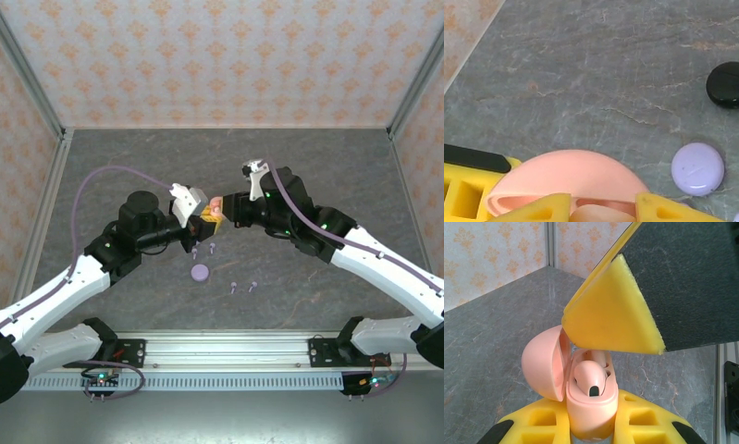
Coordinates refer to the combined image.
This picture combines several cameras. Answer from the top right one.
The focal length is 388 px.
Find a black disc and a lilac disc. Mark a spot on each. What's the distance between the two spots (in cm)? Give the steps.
Black disc: at (733, 83), depth ≈ 37.7 cm
Lilac disc: at (697, 170), depth ≈ 35.6 cm
Difference across the image ≈ 8.8 cm
Depth difference = 37.7 - 35.6 = 2.1 cm
Straight-line distance = √(difference across the image² + depth difference²) = √(8.8² + 2.1²) = 9.0 cm
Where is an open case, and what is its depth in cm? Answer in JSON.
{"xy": [568, 177], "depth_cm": 9.8}
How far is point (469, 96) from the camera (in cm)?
60.4
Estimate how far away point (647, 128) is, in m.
0.42
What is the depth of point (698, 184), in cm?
35.0
